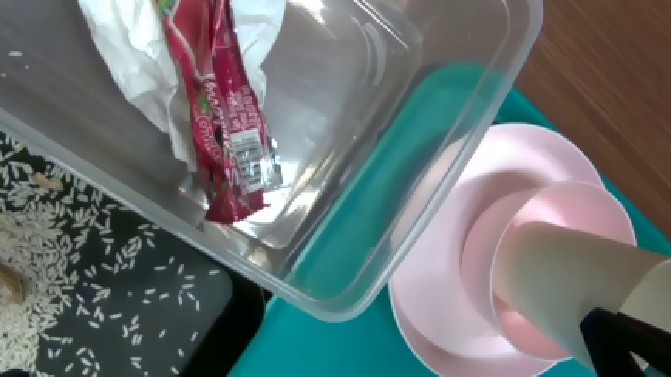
Which is nearer to us in this shot, the spot at (262, 125) or the spot at (560, 353)?
The spot at (262, 125)

Which has the lower depth value, the spot at (347, 368) or the spot at (616, 16)?
The spot at (347, 368)

Order the spot at (548, 53) and the spot at (152, 158) by distance to the camera: which is closest?
The spot at (152, 158)

Quick one: depth of the spot at (535, 67)? Roughly is fine.
39 cm

Tell me how far it is between the spot at (548, 53) and the spot at (347, 368). Roughly is fine.
27 cm

Calculate the distance from the spot at (616, 16) to the spot at (535, 67). Roughly is fine.
8 cm

